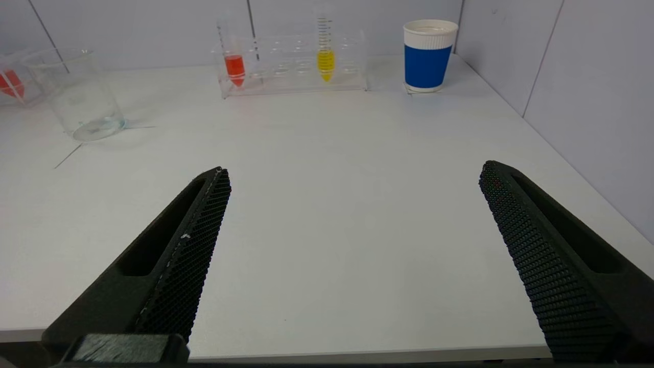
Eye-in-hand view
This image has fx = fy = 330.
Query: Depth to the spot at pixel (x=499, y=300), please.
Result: Roughly 9.3 inches from the viewpoint.
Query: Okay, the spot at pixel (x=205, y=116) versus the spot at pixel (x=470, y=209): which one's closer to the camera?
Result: Looks like the spot at pixel (x=470, y=209).
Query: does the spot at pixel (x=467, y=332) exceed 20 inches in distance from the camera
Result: no
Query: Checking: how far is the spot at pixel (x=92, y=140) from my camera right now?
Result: Approximately 17.8 inches.
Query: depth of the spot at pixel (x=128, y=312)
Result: 2.6 inches from the camera.
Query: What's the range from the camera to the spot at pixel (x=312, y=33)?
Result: I'd say 25.4 inches.
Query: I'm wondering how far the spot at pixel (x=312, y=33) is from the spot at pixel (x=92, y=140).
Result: Somewhere around 16.6 inches.
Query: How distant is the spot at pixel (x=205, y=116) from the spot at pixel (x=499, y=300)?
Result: Somewhere around 17.3 inches.
